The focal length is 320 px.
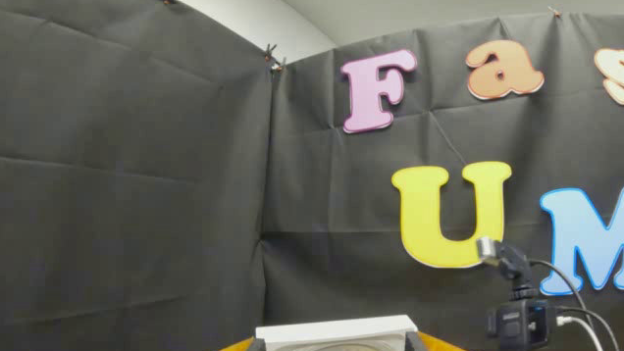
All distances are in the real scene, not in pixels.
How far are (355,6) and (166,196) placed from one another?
9.006 feet

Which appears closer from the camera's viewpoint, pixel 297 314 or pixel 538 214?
pixel 538 214

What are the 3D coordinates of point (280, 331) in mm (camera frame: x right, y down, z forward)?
(-48, 248, 389)

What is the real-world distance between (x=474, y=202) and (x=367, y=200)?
33.3 centimetres

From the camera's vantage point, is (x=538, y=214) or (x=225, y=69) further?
(x=225, y=69)

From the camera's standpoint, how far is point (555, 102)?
68.0cm

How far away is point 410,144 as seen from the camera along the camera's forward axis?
952 mm

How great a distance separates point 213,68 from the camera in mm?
1127

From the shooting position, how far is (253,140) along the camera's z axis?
1227 millimetres

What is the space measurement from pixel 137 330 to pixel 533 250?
1.101m

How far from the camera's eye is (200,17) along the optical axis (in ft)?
3.605

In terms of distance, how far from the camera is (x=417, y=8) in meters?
2.428

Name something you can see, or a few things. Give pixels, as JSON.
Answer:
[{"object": "stand", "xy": [516, 319]}]

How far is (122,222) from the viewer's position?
2.429 feet

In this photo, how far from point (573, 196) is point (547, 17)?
71.2cm

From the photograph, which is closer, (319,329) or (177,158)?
(319,329)

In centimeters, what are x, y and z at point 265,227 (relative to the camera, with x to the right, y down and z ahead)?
(-17.7, 22.2, 115.4)

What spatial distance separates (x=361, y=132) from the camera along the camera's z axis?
3.534 ft
